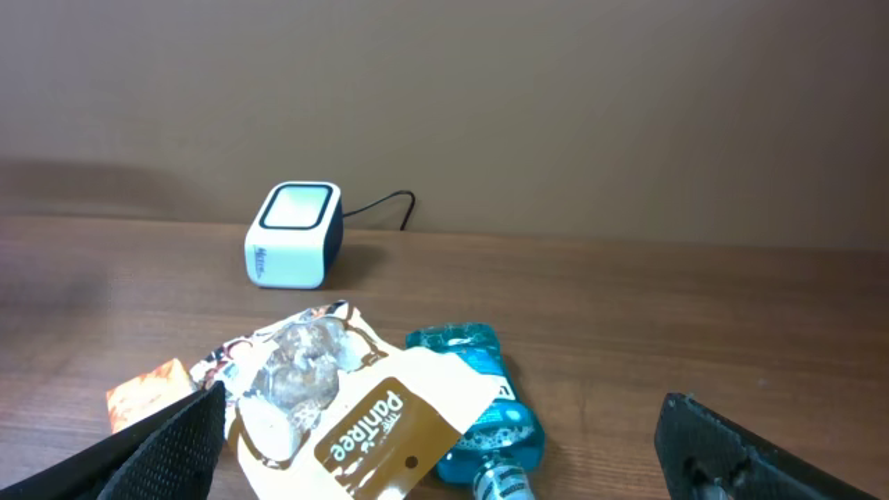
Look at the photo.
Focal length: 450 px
If this photo is mirrored horizontally, which side of the white barcode scanner located at [295, 235] will the blue bottle located at [497, 450] be on, left or right?

left

Cropping steadily from the right border, which object starts losing pixels first: the blue bottle located at [497, 450] or the white barcode scanner located at [295, 235]?

the blue bottle

Moving straight at a fixed speed, which of the blue bottle located at [497, 450] or the white barcode scanner located at [295, 235] would take the camera fewer seconds to touch?

the blue bottle

